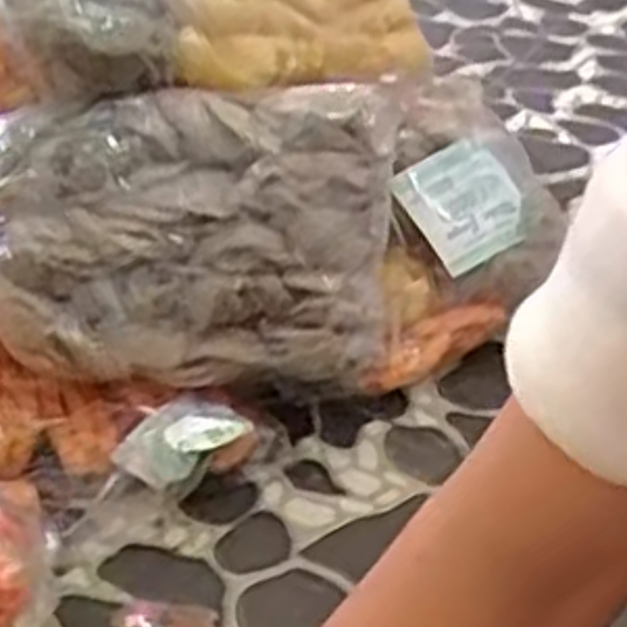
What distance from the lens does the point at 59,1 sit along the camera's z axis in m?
0.69

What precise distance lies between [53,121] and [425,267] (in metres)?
0.28

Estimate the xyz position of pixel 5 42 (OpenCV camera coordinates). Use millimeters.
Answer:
(-187, -164, 714)

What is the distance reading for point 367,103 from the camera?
0.75 metres

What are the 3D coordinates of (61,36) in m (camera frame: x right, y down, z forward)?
(-0.150, -0.164, 0.701)

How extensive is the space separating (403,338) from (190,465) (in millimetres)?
188

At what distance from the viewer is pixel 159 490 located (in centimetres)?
71.4

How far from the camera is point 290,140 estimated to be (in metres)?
0.74

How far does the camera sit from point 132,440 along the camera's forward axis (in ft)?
2.40

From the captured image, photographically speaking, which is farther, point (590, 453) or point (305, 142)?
point (305, 142)

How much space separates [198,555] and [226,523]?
2.9 cm

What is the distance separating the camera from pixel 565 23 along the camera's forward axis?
1.33 meters

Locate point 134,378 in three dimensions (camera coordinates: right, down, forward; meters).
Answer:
(-0.112, 0.041, 0.730)

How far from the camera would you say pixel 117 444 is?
2.410ft

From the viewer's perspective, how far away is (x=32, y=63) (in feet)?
2.34

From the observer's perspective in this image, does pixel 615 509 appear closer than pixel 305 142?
Yes

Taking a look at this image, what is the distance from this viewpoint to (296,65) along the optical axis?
31.55 inches

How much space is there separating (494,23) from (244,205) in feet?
2.27

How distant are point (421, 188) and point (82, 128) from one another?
252 mm

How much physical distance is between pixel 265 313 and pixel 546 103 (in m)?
0.55
